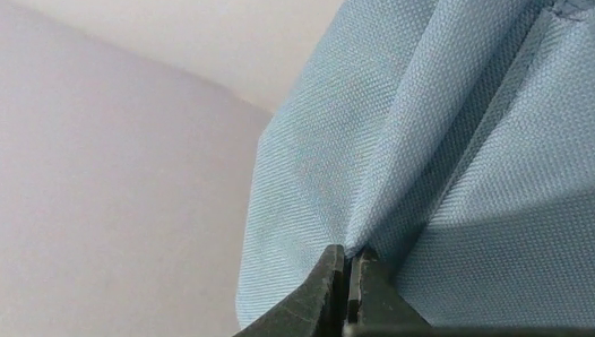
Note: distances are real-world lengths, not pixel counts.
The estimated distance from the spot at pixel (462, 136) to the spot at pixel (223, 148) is six hundred fifty-six millimetres.
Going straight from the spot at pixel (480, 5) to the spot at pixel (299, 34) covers five hundred eighteen millimetres.
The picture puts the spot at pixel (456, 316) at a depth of one hundred thirty-four millimetres.
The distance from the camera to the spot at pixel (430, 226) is one hundred twenty-eight millimetres.
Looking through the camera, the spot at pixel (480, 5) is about one hundred six millimetres away.
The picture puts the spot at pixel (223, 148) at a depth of seven hundred sixty-one millimetres.
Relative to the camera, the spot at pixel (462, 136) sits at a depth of one hundred twenty-two millimetres.
